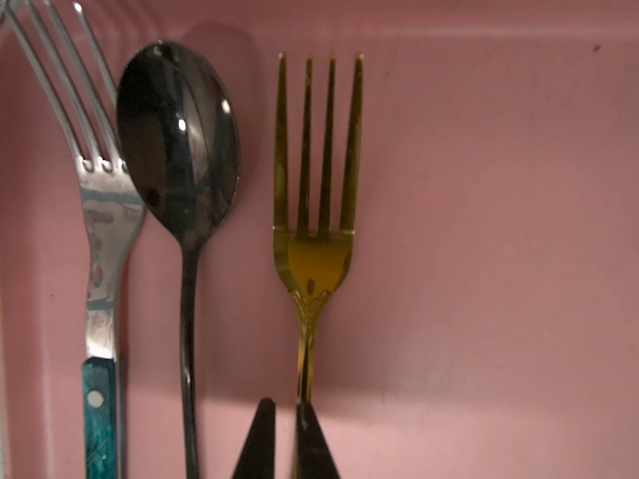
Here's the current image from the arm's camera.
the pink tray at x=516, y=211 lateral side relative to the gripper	Right
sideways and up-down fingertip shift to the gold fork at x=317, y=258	0.9 centimetres right and 4.0 centimetres up
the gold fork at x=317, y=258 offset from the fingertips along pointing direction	2.2 centimetres
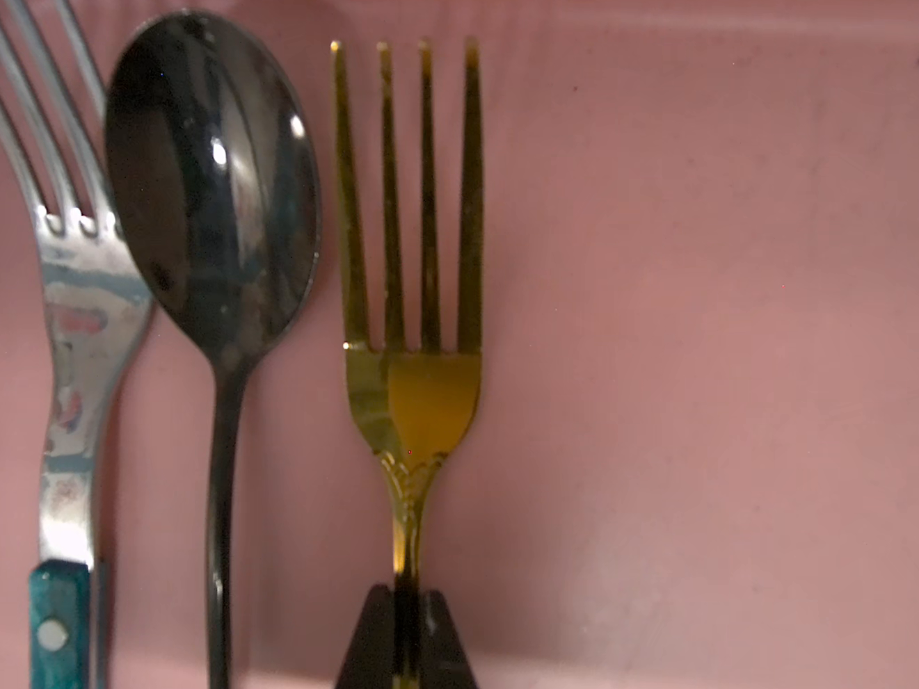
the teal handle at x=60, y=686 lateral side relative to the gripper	Left
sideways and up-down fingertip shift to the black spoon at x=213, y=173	3.3 centimetres left and 7.6 centimetres up
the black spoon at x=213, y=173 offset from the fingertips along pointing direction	2.1 centimetres
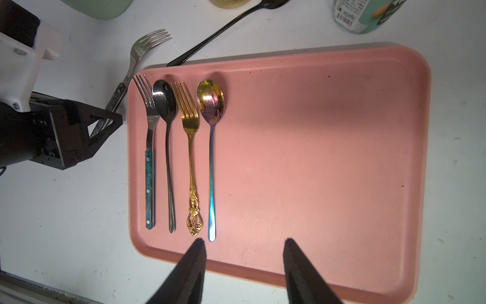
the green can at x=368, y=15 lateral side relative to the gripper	Right
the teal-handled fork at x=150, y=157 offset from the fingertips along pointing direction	16.5 centimetres
